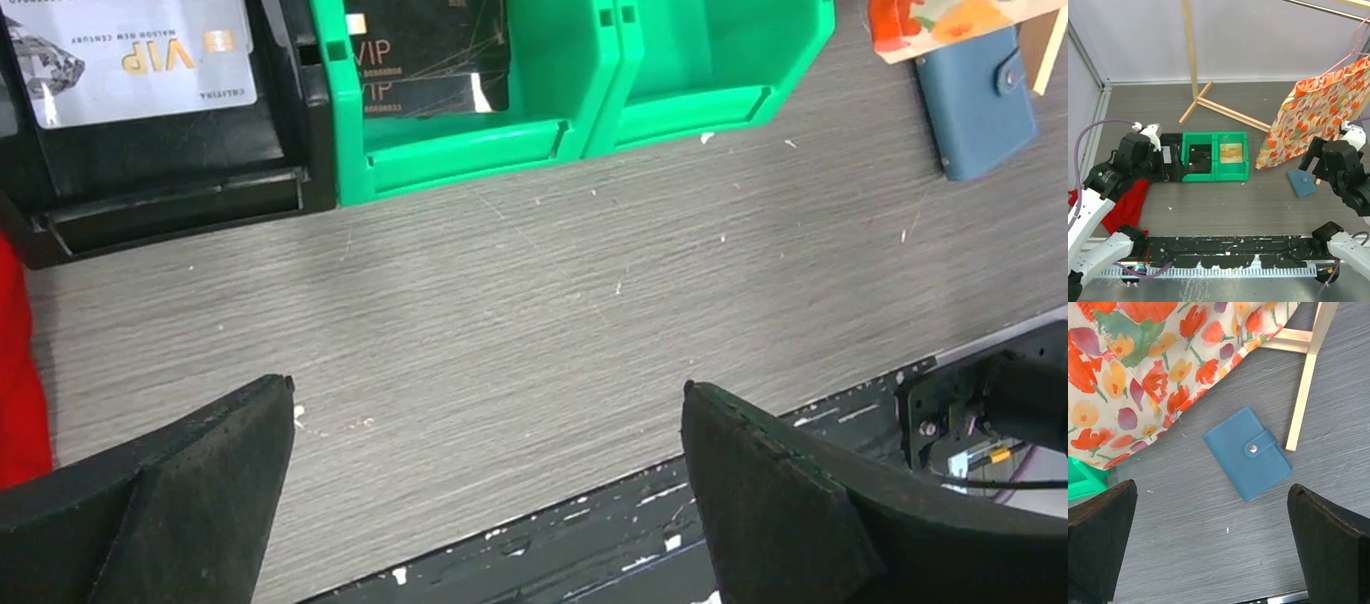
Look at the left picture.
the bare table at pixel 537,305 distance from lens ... 36 centimeters
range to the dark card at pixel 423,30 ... 31 centimeters
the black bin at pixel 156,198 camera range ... 24 centimeters
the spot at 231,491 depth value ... 11 centimeters
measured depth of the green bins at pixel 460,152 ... 29 centimeters
